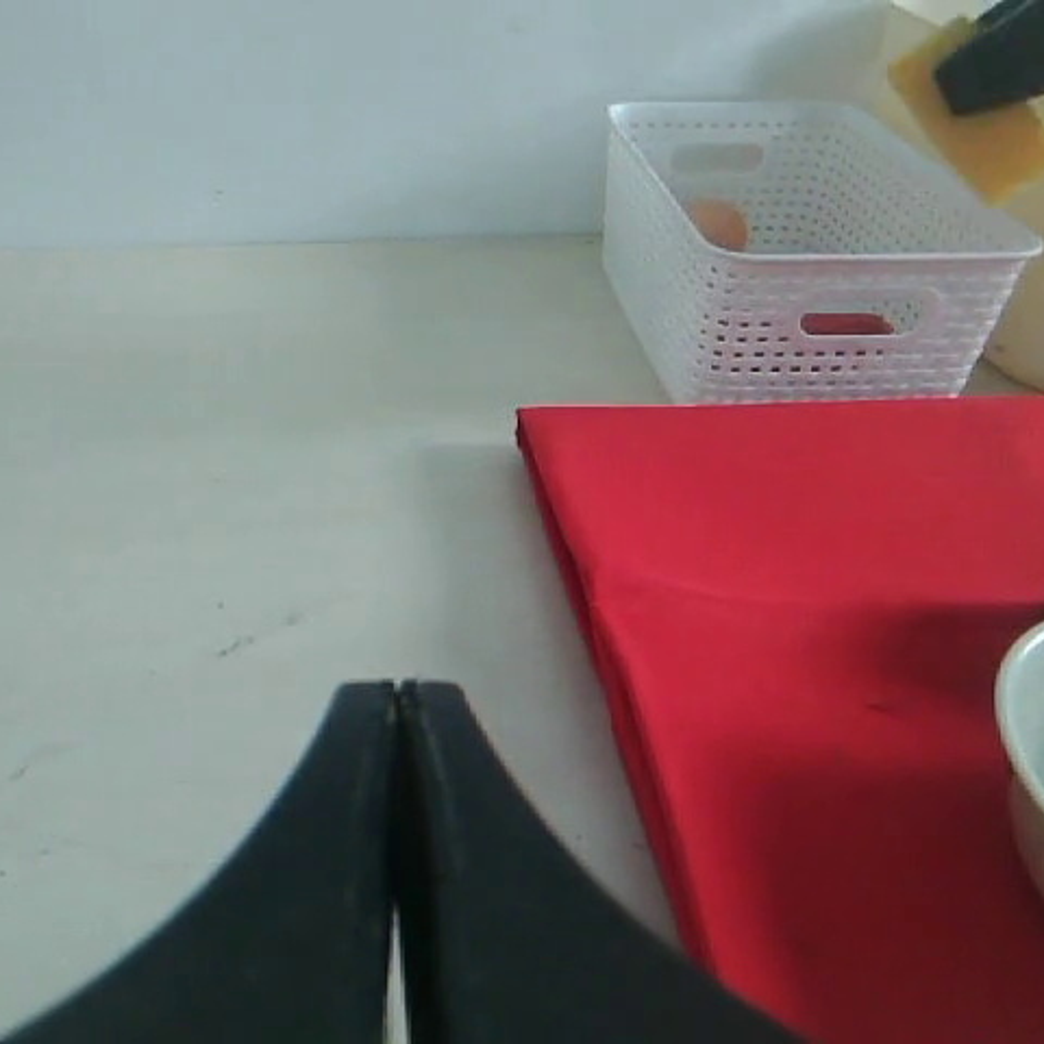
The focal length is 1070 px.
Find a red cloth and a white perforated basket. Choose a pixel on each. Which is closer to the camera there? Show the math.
Red cloth: at (803, 581), depth ~ 39.2 cm
White perforated basket: at (862, 227), depth ~ 60.6 cm
Depths: 39.2 < 60.6
Closer: red cloth
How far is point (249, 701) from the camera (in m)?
0.359
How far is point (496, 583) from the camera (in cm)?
41.0
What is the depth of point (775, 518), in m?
0.420
